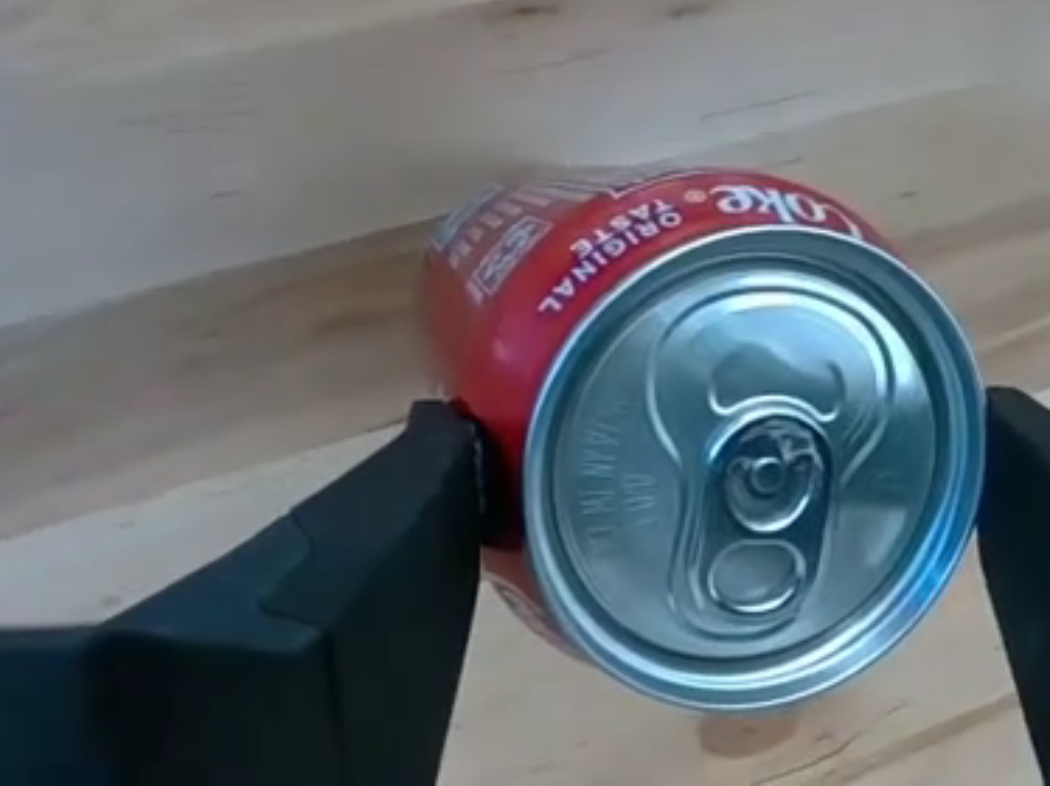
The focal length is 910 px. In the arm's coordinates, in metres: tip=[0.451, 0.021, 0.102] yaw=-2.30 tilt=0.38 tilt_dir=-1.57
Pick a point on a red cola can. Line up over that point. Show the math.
Red cola can: pixel (697, 450)
Spot straight below the gripper: (704, 446)
Error right in the picture ~ -0.005 m
Error up in the picture ~ 0.002 m
Picture right, in the arm's axes = (cos(yaw), sin(yaw)) = (cos(-2.30), sin(-2.30)) = (-0.666, -0.746)
Picture up, in the arm's axes = (-sin(yaw), cos(yaw)) = (0.746, -0.666)
Move = error right * picture right + error up * picture up = -0.005 * (-0.666, -0.746) + 0.002 * (0.746, -0.666) = (0.005, 0.002) m
Goal = tip + move = (0.451, 0.021) + (0.005, 0.002) = (0.456, 0.023) m
Distance to move = sqrt(0.005**2 + 0.002**2) = 0.005 m
Lined up to begin with (within 0.02 m)? 0.005 < 0.02, so yes
